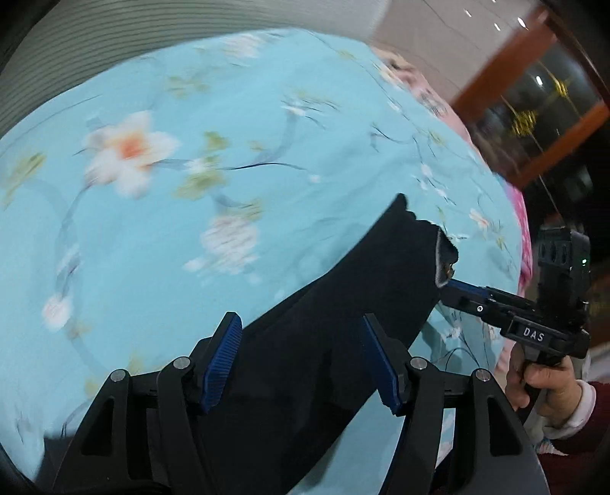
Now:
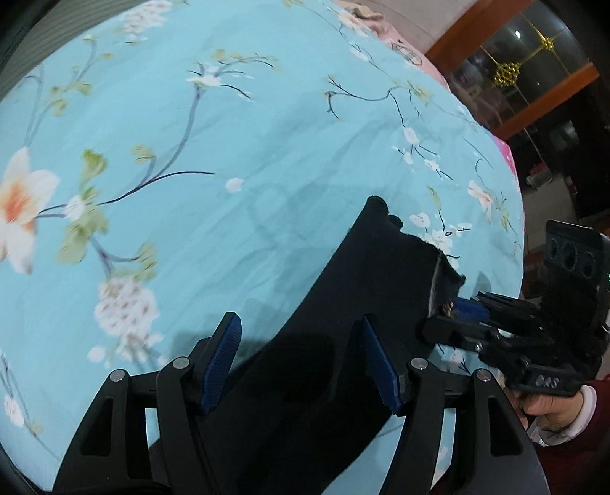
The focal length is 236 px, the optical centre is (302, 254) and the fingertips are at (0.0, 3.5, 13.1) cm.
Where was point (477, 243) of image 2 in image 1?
[473, 252]
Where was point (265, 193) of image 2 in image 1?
[334, 187]
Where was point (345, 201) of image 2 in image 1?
[380, 202]
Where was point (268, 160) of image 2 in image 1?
[335, 169]
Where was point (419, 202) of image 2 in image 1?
[429, 214]
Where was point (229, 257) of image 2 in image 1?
[310, 218]
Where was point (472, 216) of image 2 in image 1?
[470, 231]
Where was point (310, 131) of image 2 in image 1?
[360, 157]
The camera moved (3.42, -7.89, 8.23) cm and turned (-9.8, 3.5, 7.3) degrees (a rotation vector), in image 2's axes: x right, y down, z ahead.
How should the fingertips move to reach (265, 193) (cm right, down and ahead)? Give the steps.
Match in image 1: (334, 187)
Lens distortion: small
With the camera's turn undone = (334, 187) rotated by (9.8, -3.5, -7.3) degrees = (309, 138)
Parallax in y = 138 - 193 = -55 px
Pixels from centre = 138 - 254 = -116 px
Depth = (focal length × move down - pixels from centre × move ahead) / parallax = (236 × (-7.89) - (-116) × 8.23) / (-55) = (-1862.04 - (-954.68)) / (-55) = -907.36 / (-55) = 16.5 cm
Right of the camera ≈ -2.7 cm
Down from the camera ≈ -4.4 cm
Offset = (right, down, depth) - fingertips = (-2.7, -4.4, 16.5) - (0.0, 3.5, 13.1) = (-2.7, -7.9, 3.4) cm
Between the fingers? no
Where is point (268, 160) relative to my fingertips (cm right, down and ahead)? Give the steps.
Match in image 1: (335, 169)
Lens distortion: small
With the camera's turn undone = (335, 169) rotated by (9.8, -3.5, -7.3) degrees = (308, 118)
Parallax in y = 118 - 160 = -42 px
Pixels from centre = 118 - 254 = -136 px
Depth = (focal length × move down - pixels from centre × move ahead) / parallax = (236 × (-7.89) - (-136) × 8.23) / (-42) = (-1862.04 - (-1119.28)) / (-42) = -742.76 / (-42) = 17.7 cm
Right of the camera ≈ -2.7 cm
Down from the camera ≈ -7.5 cm
Offset = (right, down, depth) - fingertips = (-2.7, -7.5, 17.7) - (0.0, 3.5, 13.1) = (-2.7, -11.0, 4.6) cm
Between the fingers? no
